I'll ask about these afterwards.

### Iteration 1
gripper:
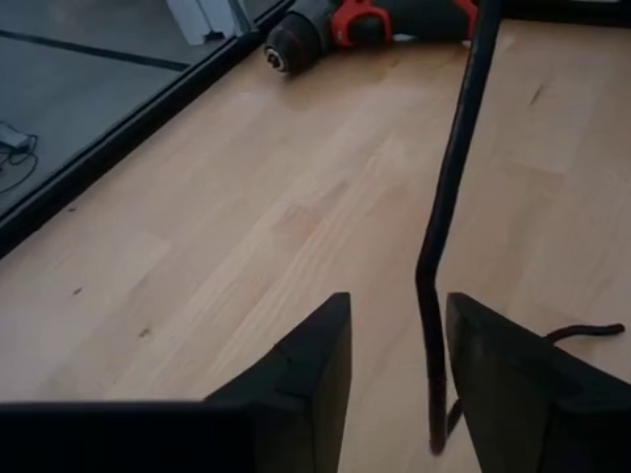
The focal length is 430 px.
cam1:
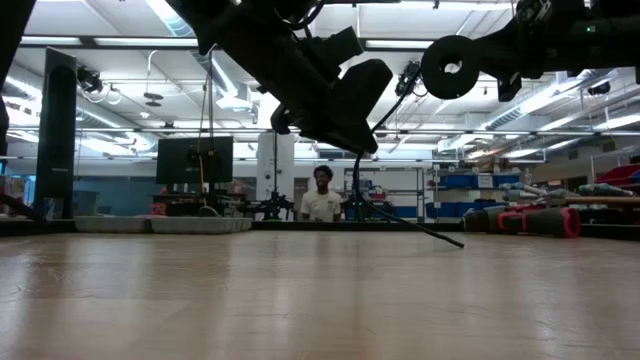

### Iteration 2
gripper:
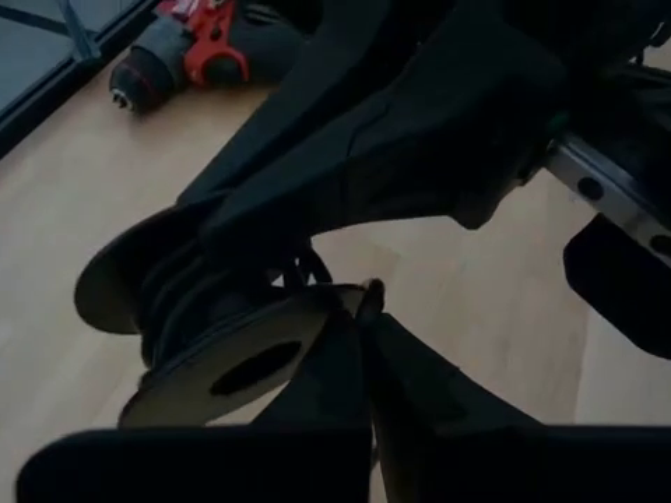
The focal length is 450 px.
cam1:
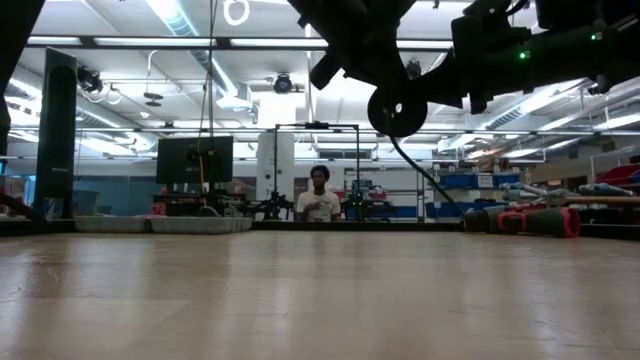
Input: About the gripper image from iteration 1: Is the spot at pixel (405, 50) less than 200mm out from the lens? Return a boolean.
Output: false
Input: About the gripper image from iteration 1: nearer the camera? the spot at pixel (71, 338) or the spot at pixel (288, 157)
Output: the spot at pixel (71, 338)
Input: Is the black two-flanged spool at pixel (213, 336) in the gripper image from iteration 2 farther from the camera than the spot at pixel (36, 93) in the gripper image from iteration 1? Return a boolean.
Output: false
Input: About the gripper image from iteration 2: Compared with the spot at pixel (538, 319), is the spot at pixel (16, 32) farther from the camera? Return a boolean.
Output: true
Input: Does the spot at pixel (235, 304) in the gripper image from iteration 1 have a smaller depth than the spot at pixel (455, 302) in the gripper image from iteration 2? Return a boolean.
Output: true
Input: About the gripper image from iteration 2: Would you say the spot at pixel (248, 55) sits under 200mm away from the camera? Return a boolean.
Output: false
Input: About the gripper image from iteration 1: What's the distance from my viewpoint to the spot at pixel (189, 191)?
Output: approximately 345mm
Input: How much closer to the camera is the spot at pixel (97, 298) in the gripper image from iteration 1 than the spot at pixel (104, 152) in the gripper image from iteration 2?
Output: 87mm
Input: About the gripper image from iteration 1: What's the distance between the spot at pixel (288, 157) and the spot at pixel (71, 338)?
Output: approximately 192mm
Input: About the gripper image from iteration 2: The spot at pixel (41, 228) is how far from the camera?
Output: approximately 337mm
